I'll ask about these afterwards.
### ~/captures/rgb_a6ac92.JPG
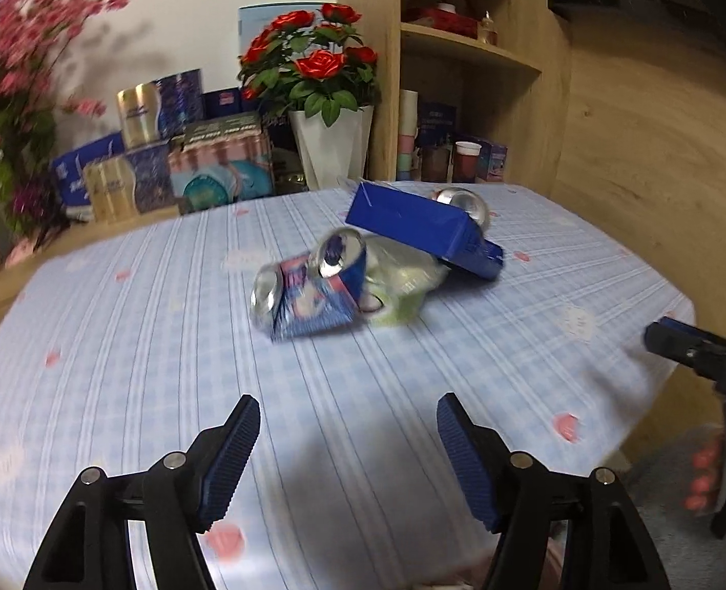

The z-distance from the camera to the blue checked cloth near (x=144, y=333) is 25.9 centimeters.
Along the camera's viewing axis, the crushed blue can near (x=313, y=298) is 25.6 centimeters out.
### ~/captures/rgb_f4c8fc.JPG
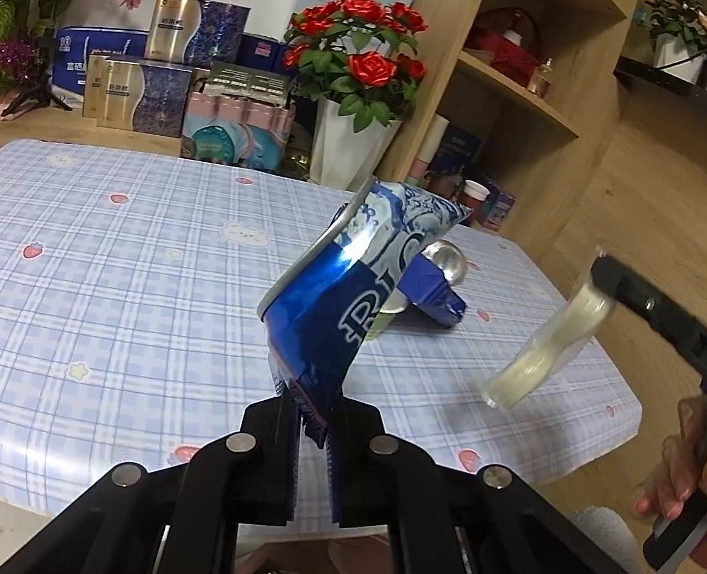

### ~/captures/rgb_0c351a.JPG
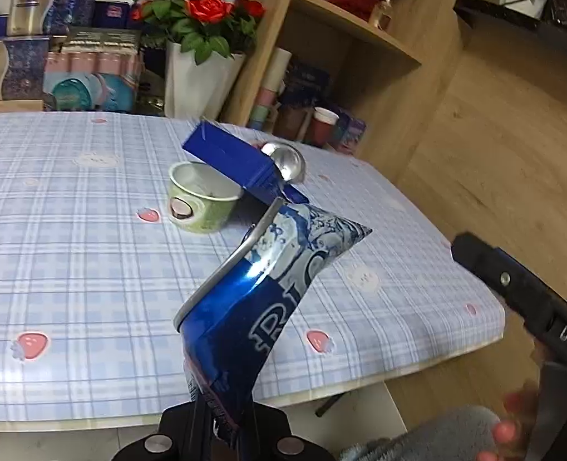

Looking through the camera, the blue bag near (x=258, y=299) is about 7.7 centimeters away.
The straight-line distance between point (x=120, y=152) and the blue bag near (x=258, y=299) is 48.3 centimeters.
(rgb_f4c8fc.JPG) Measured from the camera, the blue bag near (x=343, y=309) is 8.0 centimeters away.
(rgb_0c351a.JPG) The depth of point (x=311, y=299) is 36.6 centimeters.
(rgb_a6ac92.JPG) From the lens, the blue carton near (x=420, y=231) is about 24.7 centimeters away.
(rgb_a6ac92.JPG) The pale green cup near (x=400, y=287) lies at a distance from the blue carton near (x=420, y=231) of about 5.0 centimeters.
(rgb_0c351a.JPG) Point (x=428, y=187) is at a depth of 93.1 centimeters.
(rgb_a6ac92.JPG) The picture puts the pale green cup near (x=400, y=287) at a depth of 23.8 centimeters.
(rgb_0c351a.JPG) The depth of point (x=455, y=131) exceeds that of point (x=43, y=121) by 36.9 centimeters.
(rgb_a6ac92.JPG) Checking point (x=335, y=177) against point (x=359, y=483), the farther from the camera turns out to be point (x=335, y=177).
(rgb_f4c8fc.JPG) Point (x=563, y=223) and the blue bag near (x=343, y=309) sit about 103.5 centimeters from each other.
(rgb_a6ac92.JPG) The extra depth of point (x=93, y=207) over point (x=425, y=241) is 33.8 centimeters.
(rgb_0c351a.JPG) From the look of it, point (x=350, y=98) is 105.5 centimeters from the camera.
